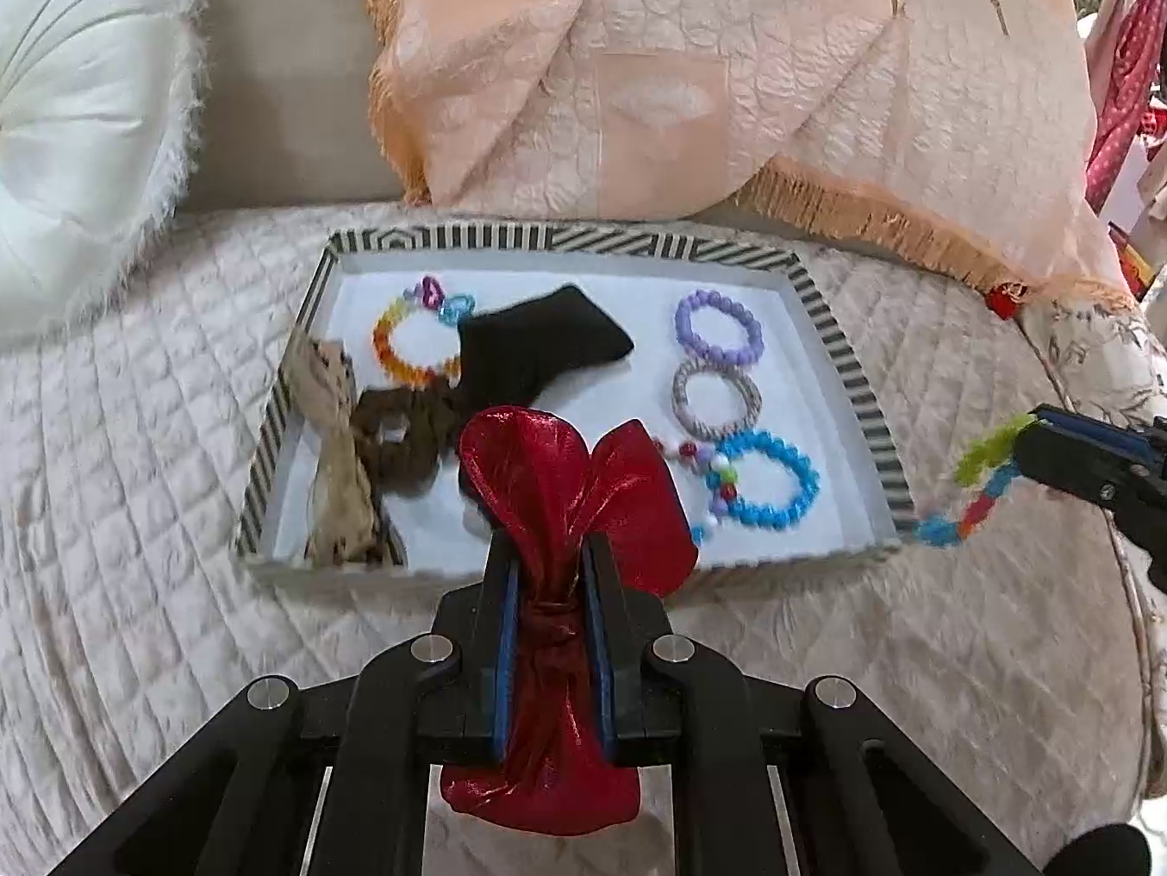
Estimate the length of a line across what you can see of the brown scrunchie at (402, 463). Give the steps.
Real span ≈ 5.3 cm
Edges: (399, 387), (416, 491)
Apparent span = √((416 − 399)² + (491 − 387)²) = 105 px
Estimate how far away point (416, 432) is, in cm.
25.0
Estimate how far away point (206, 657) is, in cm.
19.2
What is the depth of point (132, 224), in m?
0.28
